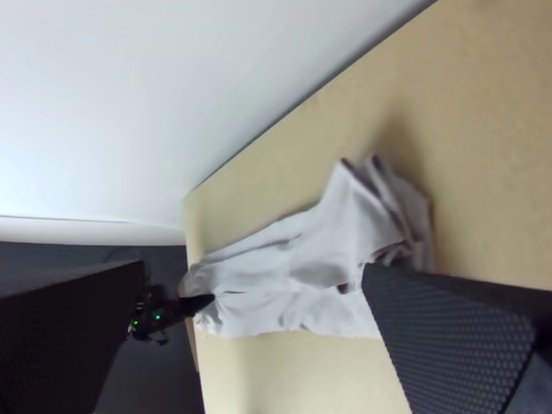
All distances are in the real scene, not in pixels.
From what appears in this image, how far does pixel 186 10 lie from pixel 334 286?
0.39 metres

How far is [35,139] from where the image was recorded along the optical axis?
53.9 cm

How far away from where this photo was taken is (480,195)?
0.958 feet

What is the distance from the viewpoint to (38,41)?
1.040 ft

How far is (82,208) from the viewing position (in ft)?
3.26

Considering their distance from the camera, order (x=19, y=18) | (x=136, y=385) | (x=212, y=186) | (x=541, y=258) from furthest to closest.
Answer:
1. (x=136, y=385)
2. (x=212, y=186)
3. (x=19, y=18)
4. (x=541, y=258)

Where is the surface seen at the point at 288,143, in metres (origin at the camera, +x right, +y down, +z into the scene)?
(0.021, -0.103, 0.559)

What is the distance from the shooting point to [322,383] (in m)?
0.47

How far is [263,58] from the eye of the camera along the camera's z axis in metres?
0.45

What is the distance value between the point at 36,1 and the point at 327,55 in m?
0.39

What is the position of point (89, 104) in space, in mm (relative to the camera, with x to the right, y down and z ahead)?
(-296, -161, 475)

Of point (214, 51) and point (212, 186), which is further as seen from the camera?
point (212, 186)

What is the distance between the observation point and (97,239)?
1.53 m

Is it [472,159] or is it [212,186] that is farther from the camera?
[212,186]

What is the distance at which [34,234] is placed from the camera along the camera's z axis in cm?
129.4

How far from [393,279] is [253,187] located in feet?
1.87

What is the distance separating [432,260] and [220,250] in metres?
0.52

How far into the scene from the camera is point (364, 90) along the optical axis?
0.42 meters

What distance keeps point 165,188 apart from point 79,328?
896 millimetres

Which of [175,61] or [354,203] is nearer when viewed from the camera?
[354,203]

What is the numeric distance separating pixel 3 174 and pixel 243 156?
60.6 centimetres

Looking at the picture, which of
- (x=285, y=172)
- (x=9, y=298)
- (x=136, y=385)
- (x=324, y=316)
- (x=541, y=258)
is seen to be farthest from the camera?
(x=136, y=385)

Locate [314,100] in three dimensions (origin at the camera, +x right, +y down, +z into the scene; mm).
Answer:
(60, -160, 502)
